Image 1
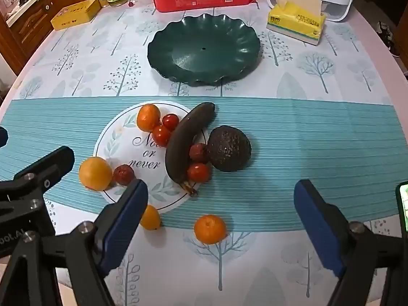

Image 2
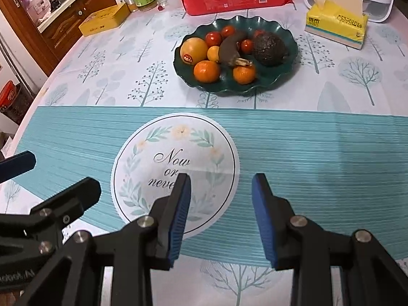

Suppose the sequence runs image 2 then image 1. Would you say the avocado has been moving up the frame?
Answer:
no
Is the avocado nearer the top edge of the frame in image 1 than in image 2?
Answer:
no
